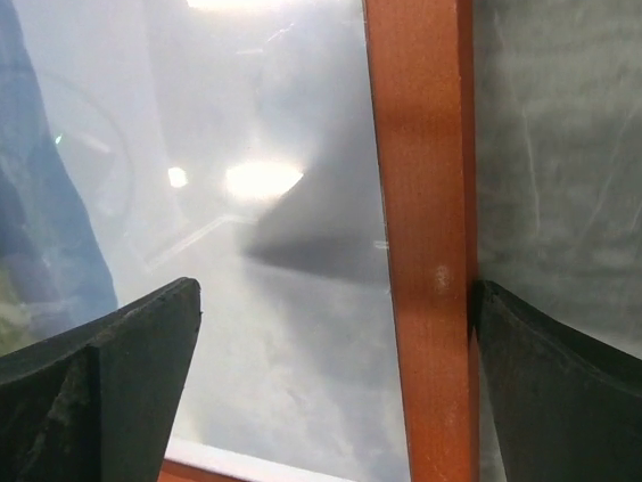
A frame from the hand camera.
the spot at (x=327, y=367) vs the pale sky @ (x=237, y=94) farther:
the spot at (x=327, y=367)
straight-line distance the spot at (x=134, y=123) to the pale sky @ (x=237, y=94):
4.3cm
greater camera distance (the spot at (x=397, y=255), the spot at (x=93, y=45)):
the spot at (x=93, y=45)
